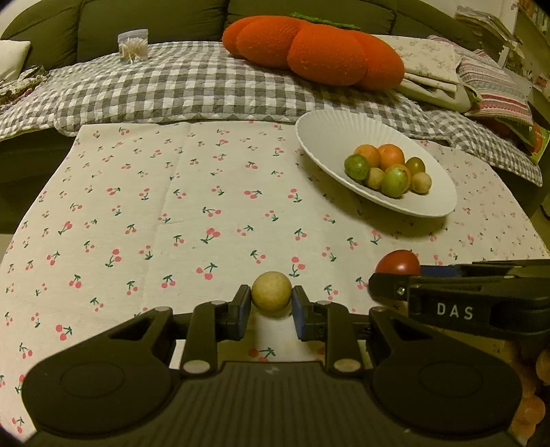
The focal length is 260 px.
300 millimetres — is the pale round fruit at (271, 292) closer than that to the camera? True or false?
True
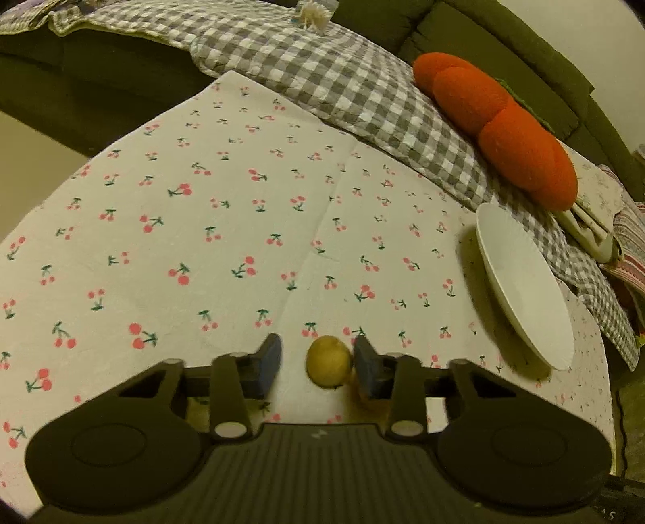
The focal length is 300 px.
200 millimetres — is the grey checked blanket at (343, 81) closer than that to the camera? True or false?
False
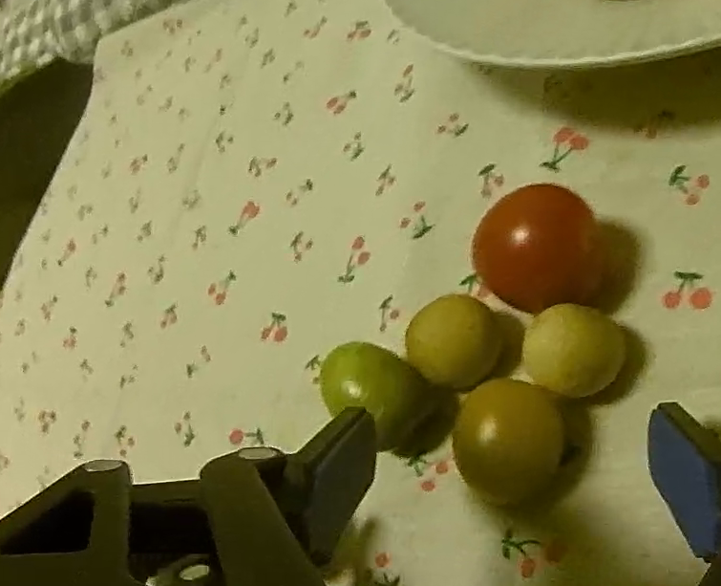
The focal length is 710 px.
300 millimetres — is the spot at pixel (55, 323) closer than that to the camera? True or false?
False
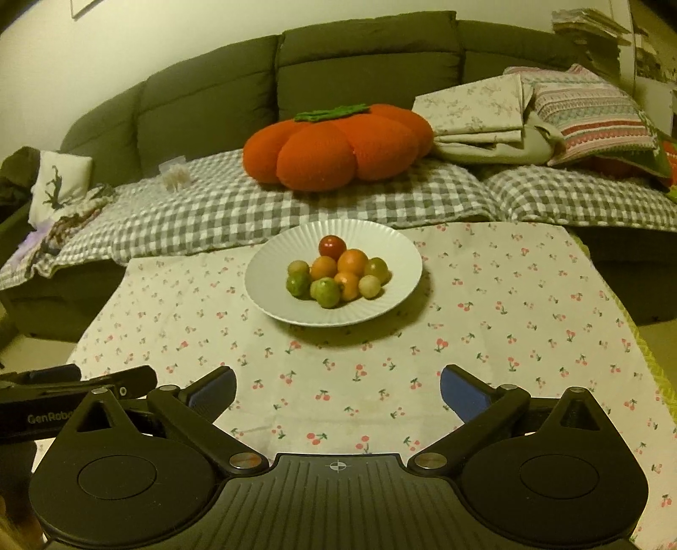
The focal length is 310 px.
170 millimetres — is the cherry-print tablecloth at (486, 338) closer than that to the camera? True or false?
False
